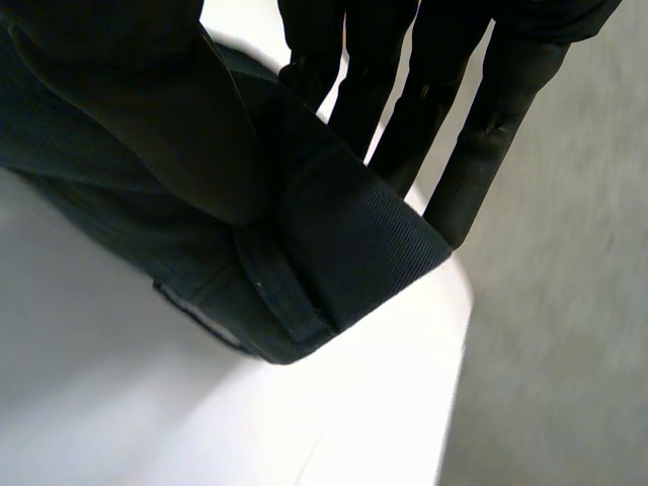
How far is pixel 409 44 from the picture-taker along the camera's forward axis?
0.595 m

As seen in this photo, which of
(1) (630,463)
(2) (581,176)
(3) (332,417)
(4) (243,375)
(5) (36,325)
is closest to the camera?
(5) (36,325)

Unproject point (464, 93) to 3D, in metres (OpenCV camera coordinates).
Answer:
(0.210, -0.214, 0.581)

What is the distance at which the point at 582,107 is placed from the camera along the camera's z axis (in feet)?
1.735

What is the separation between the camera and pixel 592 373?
63.3cm

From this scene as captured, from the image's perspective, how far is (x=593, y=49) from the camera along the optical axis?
0.504 metres

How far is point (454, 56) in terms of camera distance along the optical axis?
0.408ft

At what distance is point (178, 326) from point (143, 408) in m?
0.044

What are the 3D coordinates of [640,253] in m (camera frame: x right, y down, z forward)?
(0.449, 0.020, 0.554)

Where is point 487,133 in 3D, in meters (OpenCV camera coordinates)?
(0.051, -0.033, 0.122)

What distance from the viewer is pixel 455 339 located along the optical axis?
1.686 ft

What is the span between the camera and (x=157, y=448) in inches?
7.11

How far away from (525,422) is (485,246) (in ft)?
1.122

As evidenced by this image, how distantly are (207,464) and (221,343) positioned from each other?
0.061 meters

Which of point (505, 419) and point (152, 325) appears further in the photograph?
point (505, 419)

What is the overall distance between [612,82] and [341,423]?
1.770 feet

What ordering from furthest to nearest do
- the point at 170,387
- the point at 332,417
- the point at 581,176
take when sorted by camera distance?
the point at 581,176 > the point at 332,417 > the point at 170,387

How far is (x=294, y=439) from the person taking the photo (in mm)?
242

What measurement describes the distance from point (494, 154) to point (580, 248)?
1.865 ft

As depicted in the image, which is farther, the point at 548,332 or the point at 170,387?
the point at 548,332

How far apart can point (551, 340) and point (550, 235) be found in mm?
181

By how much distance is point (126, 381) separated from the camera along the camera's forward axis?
0.597 ft

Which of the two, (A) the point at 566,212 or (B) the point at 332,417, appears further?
(A) the point at 566,212
